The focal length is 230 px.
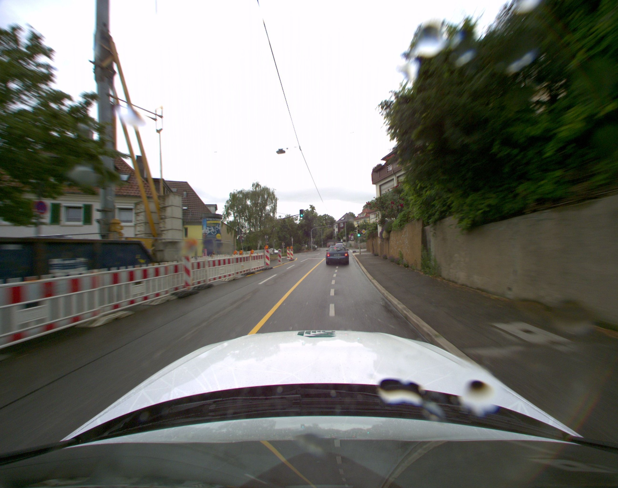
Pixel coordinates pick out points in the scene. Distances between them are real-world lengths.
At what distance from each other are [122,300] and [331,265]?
42.7 ft

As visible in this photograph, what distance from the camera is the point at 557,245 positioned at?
13.5 ft

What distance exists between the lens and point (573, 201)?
158 inches

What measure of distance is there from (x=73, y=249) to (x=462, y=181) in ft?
32.5

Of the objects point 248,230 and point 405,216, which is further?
point 248,230

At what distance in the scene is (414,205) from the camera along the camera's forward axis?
383 inches

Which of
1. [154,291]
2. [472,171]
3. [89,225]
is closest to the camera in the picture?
[472,171]

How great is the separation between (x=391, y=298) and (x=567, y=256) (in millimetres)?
3355

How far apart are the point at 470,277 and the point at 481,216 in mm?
1794

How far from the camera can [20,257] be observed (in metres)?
3.90

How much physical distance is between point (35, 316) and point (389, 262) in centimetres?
1552

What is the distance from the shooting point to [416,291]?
674 centimetres

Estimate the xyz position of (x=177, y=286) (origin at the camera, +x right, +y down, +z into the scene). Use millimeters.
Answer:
(-4356, 1384, 7401)

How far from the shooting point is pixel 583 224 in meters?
3.70

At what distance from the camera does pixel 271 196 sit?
35810 mm

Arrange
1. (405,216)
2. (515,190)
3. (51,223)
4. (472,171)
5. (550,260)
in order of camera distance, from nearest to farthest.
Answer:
(550,260) → (515,190) → (472,171) → (51,223) → (405,216)

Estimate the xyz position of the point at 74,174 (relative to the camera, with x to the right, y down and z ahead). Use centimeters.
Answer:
(-661, -187, 640)

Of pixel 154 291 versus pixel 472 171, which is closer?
pixel 472 171

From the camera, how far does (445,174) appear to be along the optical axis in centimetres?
627

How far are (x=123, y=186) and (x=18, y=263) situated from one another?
4.92m

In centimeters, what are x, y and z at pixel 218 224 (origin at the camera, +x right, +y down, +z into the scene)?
(-729, -134, 1770)

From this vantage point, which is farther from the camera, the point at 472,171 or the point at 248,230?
the point at 248,230

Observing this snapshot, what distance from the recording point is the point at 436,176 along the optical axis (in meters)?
6.77
